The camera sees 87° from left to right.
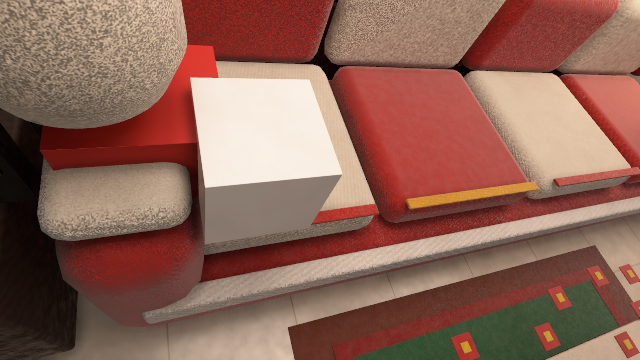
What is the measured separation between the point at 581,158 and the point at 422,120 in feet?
3.638

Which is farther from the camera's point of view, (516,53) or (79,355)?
(516,53)

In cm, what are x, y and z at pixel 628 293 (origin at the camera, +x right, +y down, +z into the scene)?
(226.0, 83.1, 248.5)

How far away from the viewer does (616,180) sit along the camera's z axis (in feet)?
7.178

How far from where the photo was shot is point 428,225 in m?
1.764

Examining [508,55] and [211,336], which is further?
[508,55]

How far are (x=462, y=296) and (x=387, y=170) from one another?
3.416 ft

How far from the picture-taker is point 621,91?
2774 mm

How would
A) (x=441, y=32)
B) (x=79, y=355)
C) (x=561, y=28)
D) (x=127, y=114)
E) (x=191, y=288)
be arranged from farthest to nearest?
(x=561, y=28), (x=441, y=32), (x=79, y=355), (x=191, y=288), (x=127, y=114)

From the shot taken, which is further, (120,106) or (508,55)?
(508,55)

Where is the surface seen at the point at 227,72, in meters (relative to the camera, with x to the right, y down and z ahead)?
(-0.450, -0.523, 1.651)

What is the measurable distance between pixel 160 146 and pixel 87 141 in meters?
0.157

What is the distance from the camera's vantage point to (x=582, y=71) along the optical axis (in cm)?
275.4

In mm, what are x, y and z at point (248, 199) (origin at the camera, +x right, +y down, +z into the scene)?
(-185, 51, 879)

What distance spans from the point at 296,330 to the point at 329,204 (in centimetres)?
73.4

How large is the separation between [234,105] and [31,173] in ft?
2.105

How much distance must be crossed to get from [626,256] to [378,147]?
247.7 cm

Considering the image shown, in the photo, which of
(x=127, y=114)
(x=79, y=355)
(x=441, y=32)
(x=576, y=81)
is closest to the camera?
(x=127, y=114)

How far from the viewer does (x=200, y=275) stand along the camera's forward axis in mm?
1283

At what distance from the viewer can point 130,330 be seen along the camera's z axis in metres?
1.521

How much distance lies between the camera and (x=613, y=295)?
2428 millimetres

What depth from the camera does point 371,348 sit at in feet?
5.777

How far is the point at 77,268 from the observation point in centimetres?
89.6
